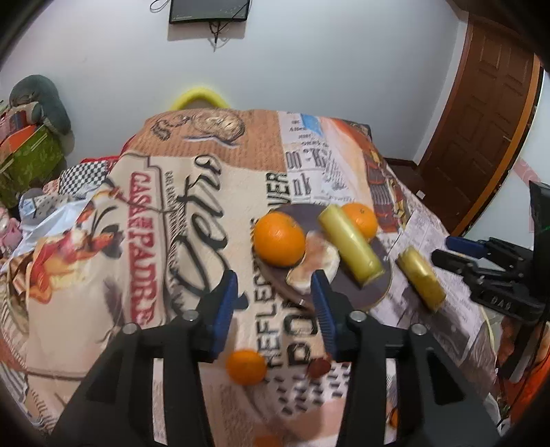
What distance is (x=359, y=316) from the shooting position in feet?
0.243

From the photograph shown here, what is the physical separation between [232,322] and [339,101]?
4.879 feet

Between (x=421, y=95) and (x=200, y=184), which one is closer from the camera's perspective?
(x=200, y=184)

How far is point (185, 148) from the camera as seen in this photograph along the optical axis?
1.192 feet

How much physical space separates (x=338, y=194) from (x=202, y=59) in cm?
106.3

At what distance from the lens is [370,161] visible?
18.00 inches

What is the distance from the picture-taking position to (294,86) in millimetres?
1104

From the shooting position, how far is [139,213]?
0.841 ft

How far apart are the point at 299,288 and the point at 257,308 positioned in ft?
0.163

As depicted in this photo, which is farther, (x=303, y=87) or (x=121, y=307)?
(x=303, y=87)

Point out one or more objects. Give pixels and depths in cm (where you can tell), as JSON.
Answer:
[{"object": "small orange", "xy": [246, 366], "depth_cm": 15.1}, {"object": "printed cloth", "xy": [138, 224], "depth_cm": 24.1}, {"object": "yellow-green cylinder", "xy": [351, 248], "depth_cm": 24.2}, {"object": "dark round plate", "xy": [366, 295], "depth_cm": 22.7}, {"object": "wooden door", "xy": [481, 138]}]

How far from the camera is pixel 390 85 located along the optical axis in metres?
1.201

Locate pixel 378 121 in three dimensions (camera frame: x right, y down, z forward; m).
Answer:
(0.844, -0.820, 1.445)

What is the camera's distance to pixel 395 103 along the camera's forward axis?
4.363 feet

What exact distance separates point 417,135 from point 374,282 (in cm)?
215.4

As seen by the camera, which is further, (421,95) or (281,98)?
(421,95)

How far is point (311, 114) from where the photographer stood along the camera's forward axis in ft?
4.212

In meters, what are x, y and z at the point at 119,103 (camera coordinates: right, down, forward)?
(-0.894, -0.676, 0.818)
